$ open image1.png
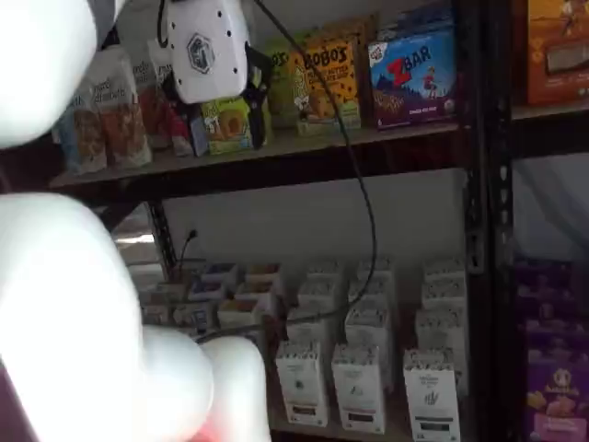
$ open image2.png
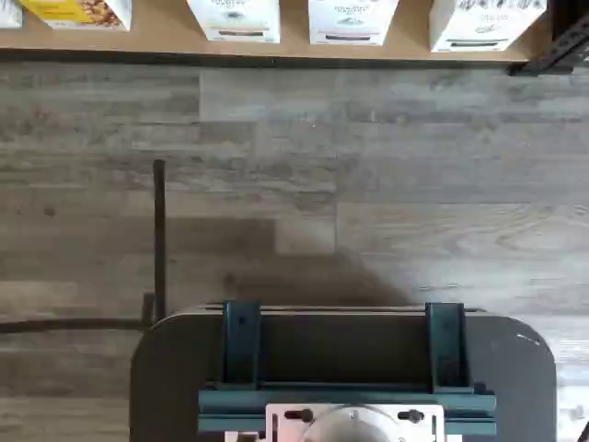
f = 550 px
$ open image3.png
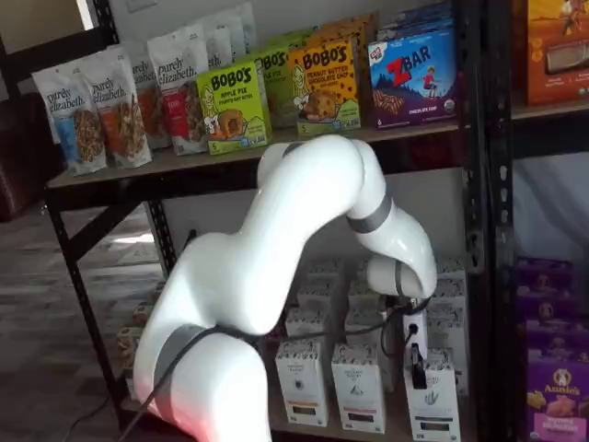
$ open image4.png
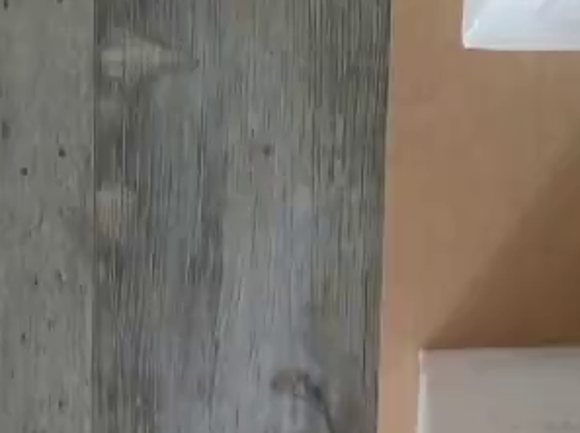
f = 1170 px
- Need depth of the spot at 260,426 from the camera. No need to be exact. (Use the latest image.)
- ~379 mm
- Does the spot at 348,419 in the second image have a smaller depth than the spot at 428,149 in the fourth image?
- No
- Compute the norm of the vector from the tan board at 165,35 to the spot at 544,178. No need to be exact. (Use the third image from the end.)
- ~695 mm
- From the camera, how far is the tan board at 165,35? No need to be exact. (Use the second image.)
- ~926 mm
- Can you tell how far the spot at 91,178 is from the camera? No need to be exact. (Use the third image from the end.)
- ~1005 mm
